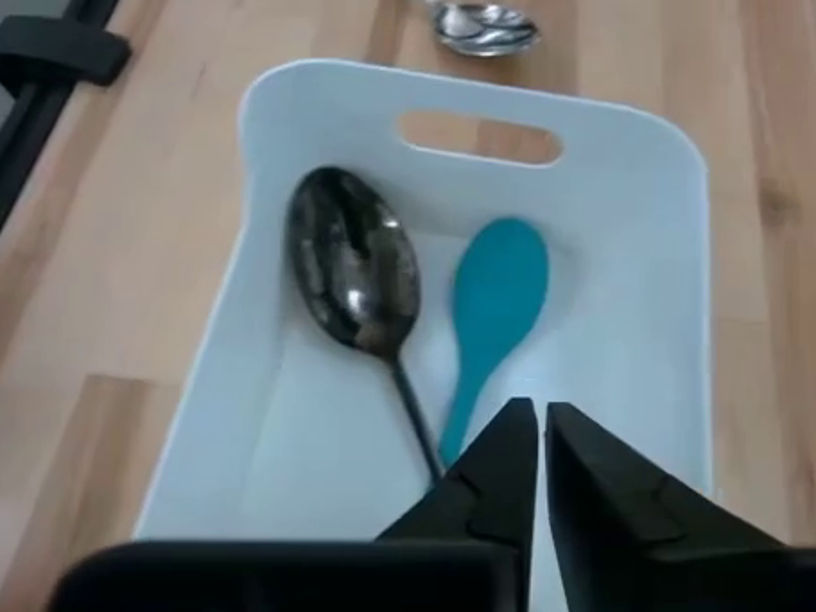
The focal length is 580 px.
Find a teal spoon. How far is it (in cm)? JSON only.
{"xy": [501, 271], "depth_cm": 22.8}
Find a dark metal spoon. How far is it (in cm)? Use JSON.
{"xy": [350, 248], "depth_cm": 20.8}
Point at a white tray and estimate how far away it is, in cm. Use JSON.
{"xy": [291, 460], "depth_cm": 20.7}
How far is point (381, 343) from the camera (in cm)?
21.3
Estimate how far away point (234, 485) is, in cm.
19.4
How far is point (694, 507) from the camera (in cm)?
6.5
